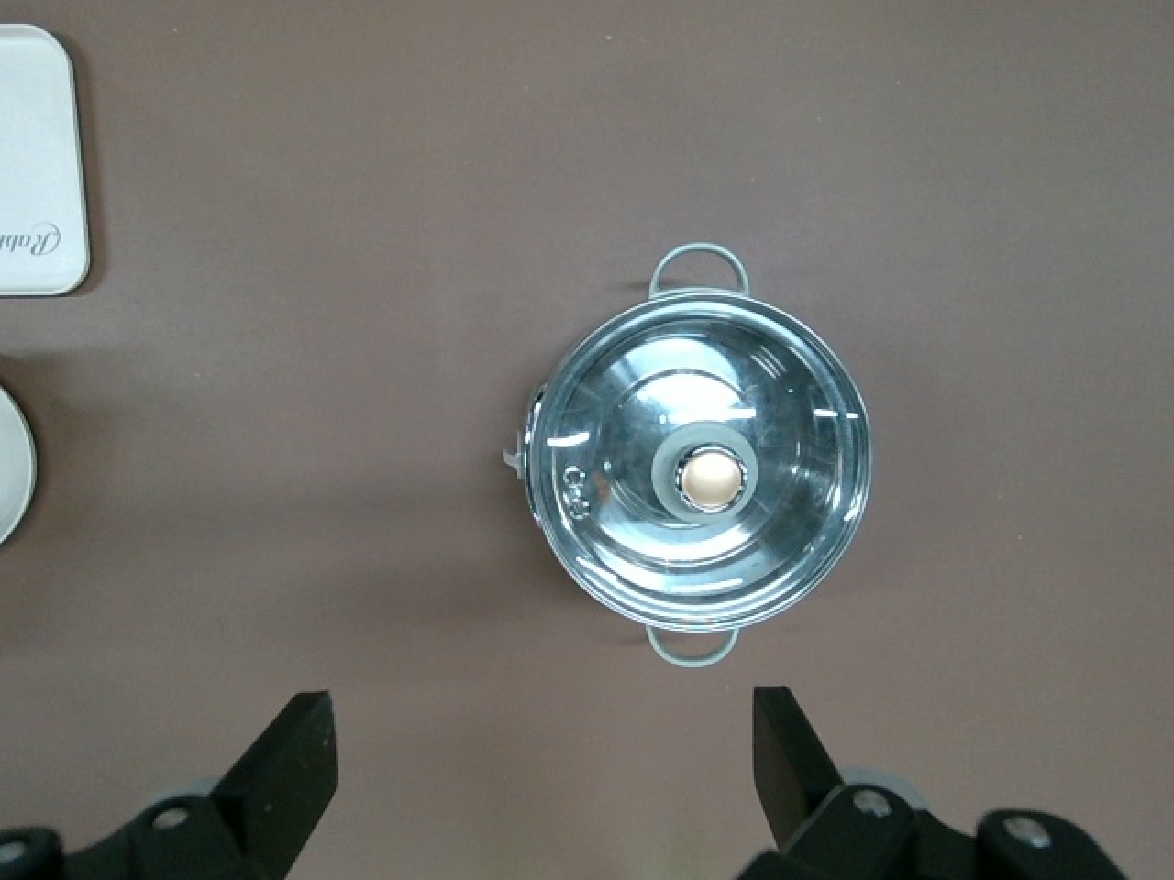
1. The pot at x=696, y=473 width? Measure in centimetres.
24.8
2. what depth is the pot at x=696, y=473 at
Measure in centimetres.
45.3
